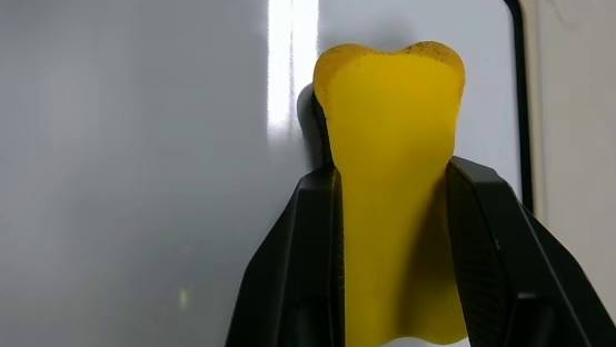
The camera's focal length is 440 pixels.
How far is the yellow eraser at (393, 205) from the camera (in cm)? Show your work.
Physical size ~ 6.3 cm
Edges: (388, 52), (399, 338)
Apparent size = sqrt((399 - 388)**2 + (338 - 52)**2) = 286 px
Depth = focal length * physical size / apparent size = 440 * 6.3 / 286 = 9.7 cm
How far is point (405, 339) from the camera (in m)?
0.108
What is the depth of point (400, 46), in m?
0.120
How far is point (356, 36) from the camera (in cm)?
11.7
